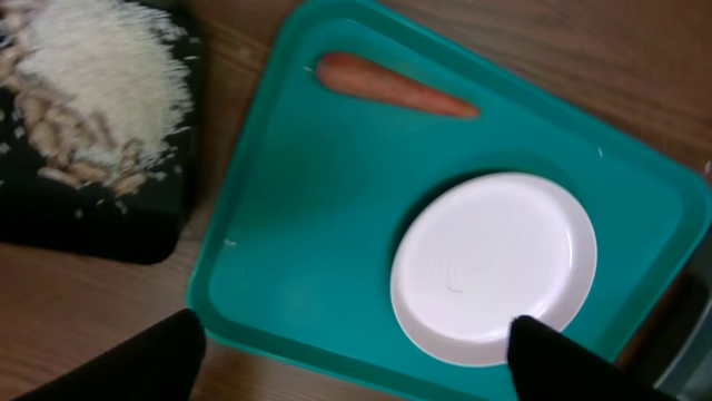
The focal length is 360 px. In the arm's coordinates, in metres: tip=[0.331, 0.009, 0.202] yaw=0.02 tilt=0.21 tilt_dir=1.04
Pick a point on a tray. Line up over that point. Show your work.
Tray: at (345, 160)
Where the gripper would land: (329, 172)
Error right in the image ~ 0.013 m
Error up in the image ~ 0.010 m
Image right, in the arm's axes = (cos(yaw), sin(yaw)) = (cos(0.02), sin(0.02)) = (1.000, 0.020)
Image up, in the arm's axes = (-sin(yaw), cos(yaw)) = (-0.020, 1.000)
Move = error right * image right + error up * image up = 0.013 * (1.000, 0.020) + 0.010 * (-0.020, 1.000) = (0.013, 0.010) m
New position = tip + move = (0.331, 0.009) + (0.013, 0.010) = (0.344, 0.019) m
Distance to move = sqrt(0.013**2 + 0.010**2) = 0.016 m
Lined up already (within 0.02 m)? 0.016 < 0.02, so yes
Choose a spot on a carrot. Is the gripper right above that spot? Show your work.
Carrot: at (352, 76)
Where the gripper would land: (329, 172)
Error right in the image ~ 0.016 m
Error up in the image ~ 0.074 m
Image right, in the arm's axes = (cos(yaw), sin(yaw)) = (cos(0.02), sin(0.02)) = (1.000, 0.020)
Image up, in the arm's axes = (-sin(yaw), cos(yaw)) = (-0.020, 1.000)
Move = error right * image right + error up * image up = 0.016 * (1.000, 0.020) + 0.074 * (-0.020, 1.000) = (0.015, 0.074) m
New position = tip + move = (0.331, 0.009) + (0.015, 0.074) = (0.346, 0.083) m
Distance to move = sqrt(0.015**2 + 0.074**2) = 0.076 m
Lined up (within 0.02 m)? 0.076 >= 0.02, so no
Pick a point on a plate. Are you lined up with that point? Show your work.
Plate: at (497, 254)
Where the gripper would land: (329, 172)
Error right in the image ~ 0.152 m
Error up in the image ~ -0.078 m
Image right, in the arm's axes = (cos(yaw), sin(yaw)) = (cos(0.02), sin(0.02)) = (1.000, 0.020)
Image up, in the arm's axes = (-sin(yaw), cos(yaw)) = (-0.020, 1.000)
Move = error right * image right + error up * image up = 0.152 * (1.000, 0.020) + (-0.078) * (-0.020, 1.000) = (0.154, -0.075) m
New position = tip + move = (0.331, 0.009) + (0.154, -0.075) = (0.485, -0.066) m
Distance to move = sqrt(0.154**2 + (-0.075)**2) = 0.171 m
Lined up (within 0.02 m)? 0.171 >= 0.02, so no
